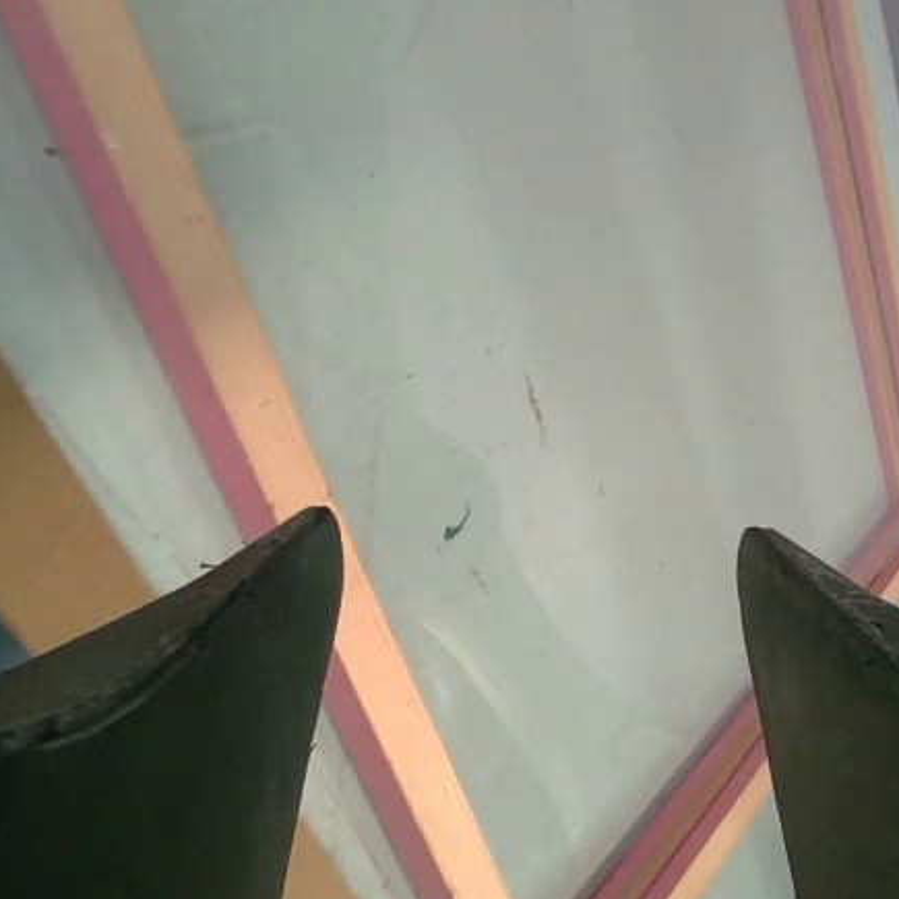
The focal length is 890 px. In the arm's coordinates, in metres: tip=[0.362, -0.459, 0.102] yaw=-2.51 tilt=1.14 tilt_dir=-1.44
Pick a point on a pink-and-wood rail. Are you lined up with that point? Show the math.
Pink-and-wood rail: at (153, 193)
Spot straight below the gripper: (270, 531)
Offset right in the picture ≈ -0.034 m
Offset up in the picture ≈ 0.070 m
Picture right, in the arm's axes = (cos(yaw), sin(yaw)) = (cos(-2.51), sin(-2.51)) = (-0.807, -0.590)
Picture up, in the arm's axes = (-sin(yaw), cos(yaw)) = (0.590, -0.807)
Move = offset right · picture right + offset up · picture up = -0.034 · (-0.807, -0.590) + 0.070 · (0.590, -0.807) = (0.069, -0.036) m
Goal = tip + move = (0.362, -0.459) + (0.069, -0.036) = (0.431, -0.495) m
Distance to move = √(0.069² + (-0.036)²) = 0.078 m
Lined up (within 0.02 m)? 0.078 ≥ 0.02, so no
